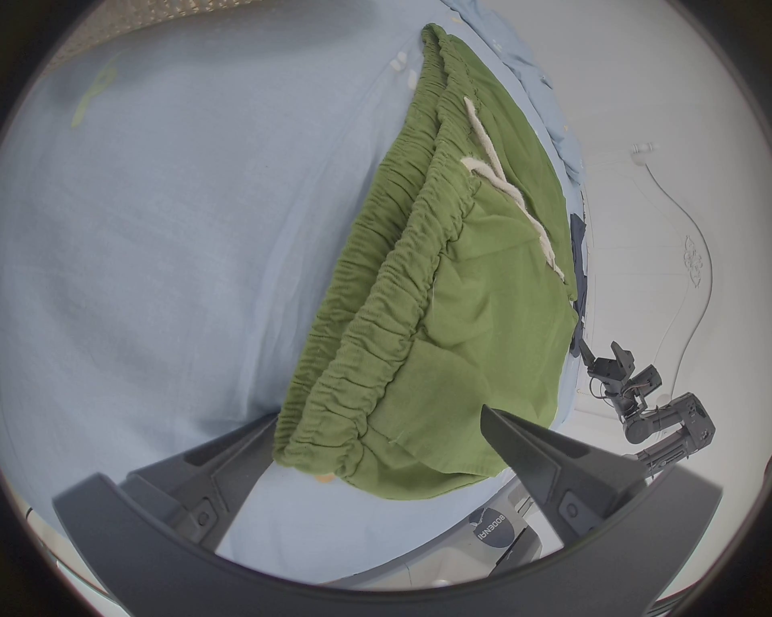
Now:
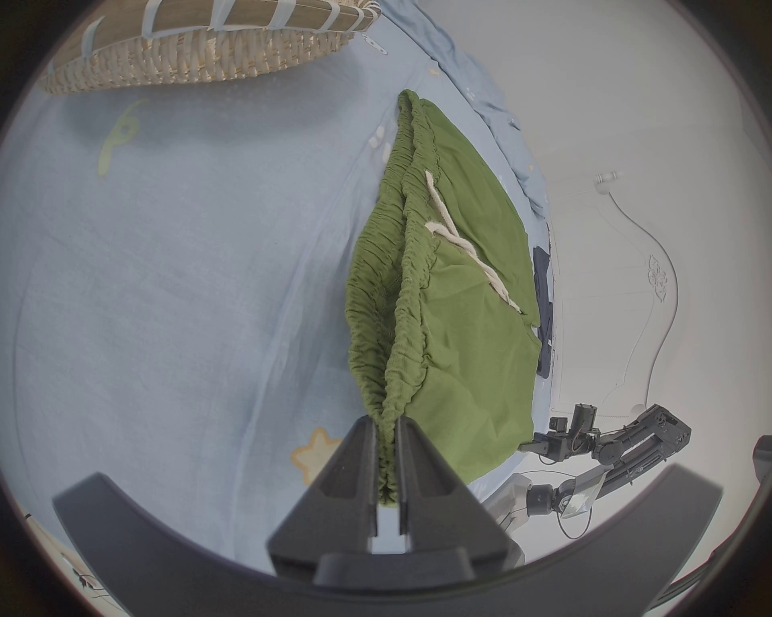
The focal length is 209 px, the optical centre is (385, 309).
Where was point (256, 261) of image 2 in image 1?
[238, 189]
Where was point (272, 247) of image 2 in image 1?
[260, 171]
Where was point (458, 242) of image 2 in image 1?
[504, 188]
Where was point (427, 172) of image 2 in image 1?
[467, 99]
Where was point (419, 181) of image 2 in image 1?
[458, 108]
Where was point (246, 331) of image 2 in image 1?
[222, 284]
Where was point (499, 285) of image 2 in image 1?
[547, 245]
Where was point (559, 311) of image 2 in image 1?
[592, 286]
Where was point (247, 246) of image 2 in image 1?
[227, 171]
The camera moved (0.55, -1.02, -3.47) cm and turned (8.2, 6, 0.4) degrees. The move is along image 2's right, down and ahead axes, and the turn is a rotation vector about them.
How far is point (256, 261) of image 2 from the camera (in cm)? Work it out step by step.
Same point in image 1: (238, 189)
Lens distortion: too large to triangulate
Depth ~ 9.3 cm
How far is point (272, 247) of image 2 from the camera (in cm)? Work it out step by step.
Same point in image 1: (260, 171)
Lens distortion: too large to triangulate
Depth ~ 9.9 cm
